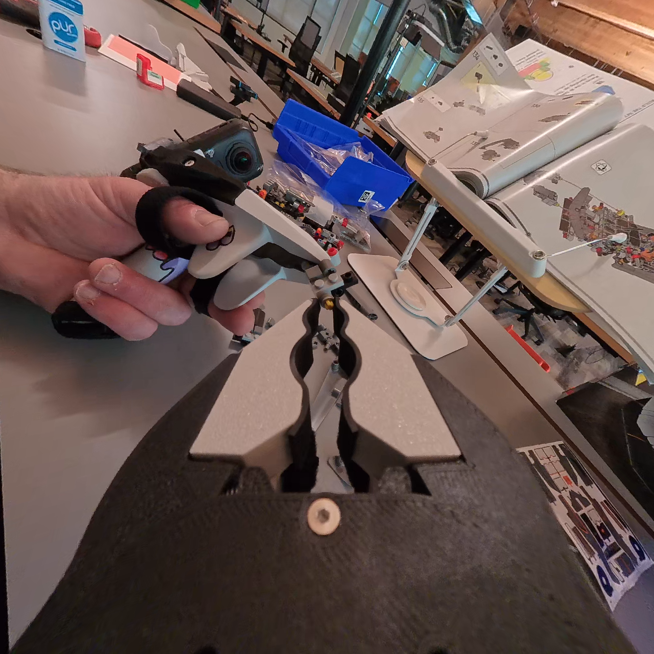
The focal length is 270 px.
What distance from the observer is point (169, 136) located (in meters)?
0.441

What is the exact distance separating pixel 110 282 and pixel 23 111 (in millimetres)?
355

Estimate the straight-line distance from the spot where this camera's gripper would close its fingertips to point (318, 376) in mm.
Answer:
139

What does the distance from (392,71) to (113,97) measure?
616.5cm

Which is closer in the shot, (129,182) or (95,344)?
(129,182)

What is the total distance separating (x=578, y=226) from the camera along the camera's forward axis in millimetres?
305

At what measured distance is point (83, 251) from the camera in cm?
16.3

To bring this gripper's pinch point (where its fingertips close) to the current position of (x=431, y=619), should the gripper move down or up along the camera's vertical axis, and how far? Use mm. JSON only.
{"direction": "down", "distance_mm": 56}

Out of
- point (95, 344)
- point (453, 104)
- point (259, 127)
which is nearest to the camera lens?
point (95, 344)

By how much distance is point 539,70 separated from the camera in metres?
0.423

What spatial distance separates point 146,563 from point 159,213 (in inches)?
6.07

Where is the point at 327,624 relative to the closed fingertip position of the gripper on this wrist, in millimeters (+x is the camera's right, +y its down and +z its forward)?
(0, 56, -114)

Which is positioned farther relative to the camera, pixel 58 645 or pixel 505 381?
pixel 505 381

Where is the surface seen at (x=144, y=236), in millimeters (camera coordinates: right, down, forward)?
(-103, -51, 155)

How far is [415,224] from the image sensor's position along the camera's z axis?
3.875 m

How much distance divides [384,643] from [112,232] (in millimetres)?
206

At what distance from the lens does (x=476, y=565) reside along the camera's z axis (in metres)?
0.044

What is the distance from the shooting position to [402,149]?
0.833 meters

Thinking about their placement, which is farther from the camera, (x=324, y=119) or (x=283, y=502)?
(x=324, y=119)

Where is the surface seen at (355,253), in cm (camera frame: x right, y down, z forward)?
(5.0, -13.0, 48.9)

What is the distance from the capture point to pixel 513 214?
316 mm

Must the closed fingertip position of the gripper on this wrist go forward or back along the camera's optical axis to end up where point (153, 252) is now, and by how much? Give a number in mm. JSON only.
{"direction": "forward", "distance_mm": 22}

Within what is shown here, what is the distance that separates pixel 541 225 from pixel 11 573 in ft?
1.577

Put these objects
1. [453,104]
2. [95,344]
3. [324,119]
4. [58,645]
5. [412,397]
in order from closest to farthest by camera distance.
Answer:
[58,645]
[412,397]
[95,344]
[453,104]
[324,119]

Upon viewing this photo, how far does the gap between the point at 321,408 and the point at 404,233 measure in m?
0.607

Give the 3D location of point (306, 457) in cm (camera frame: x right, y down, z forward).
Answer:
(-1.6, 10.3, 21.6)

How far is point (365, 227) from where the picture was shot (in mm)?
547
